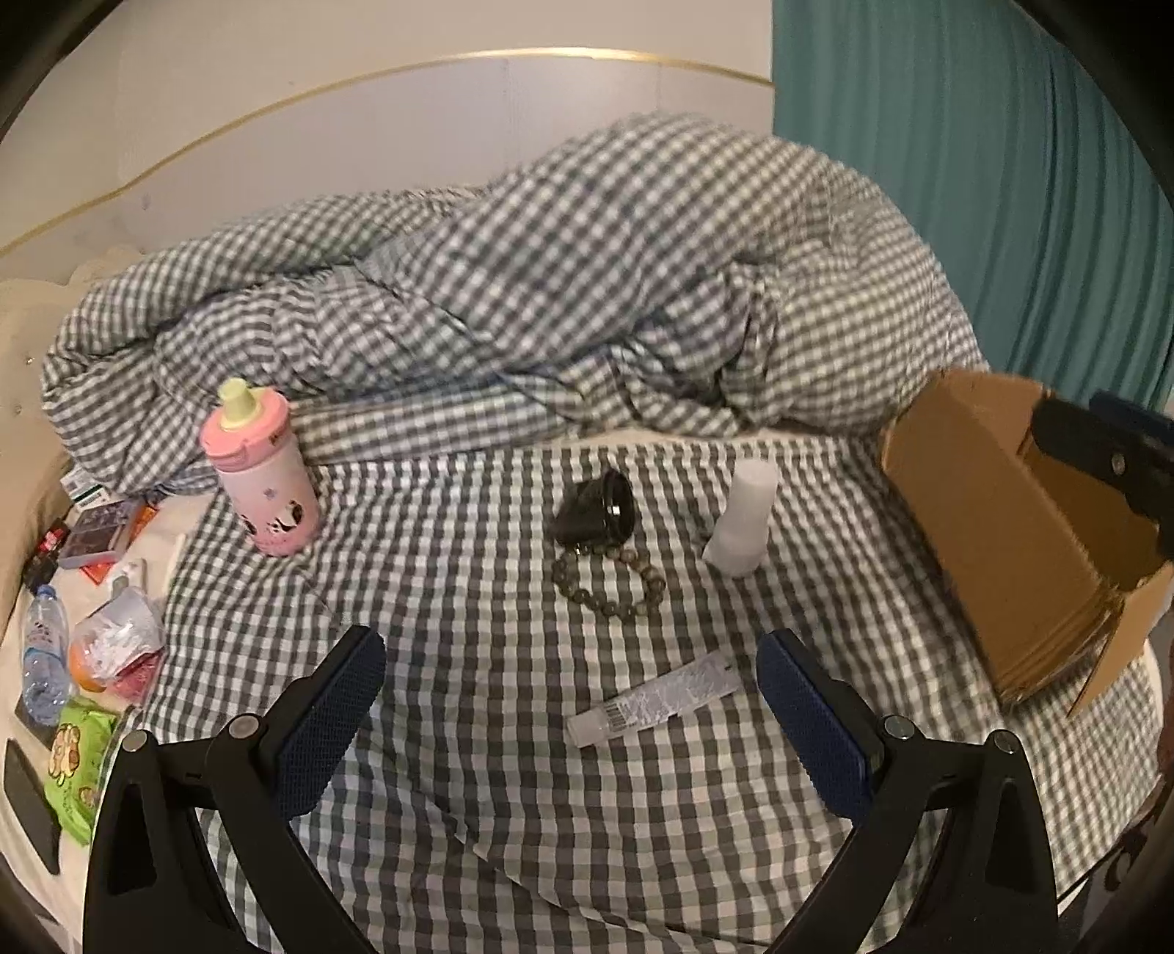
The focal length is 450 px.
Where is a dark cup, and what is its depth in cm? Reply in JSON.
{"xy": [596, 511], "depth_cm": 33.4}
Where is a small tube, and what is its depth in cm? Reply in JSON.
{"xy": [682, 690], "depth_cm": 26.5}
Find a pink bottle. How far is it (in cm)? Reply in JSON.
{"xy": [250, 445], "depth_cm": 28.0}
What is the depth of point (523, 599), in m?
0.324
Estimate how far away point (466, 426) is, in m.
0.427
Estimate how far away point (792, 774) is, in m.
0.220
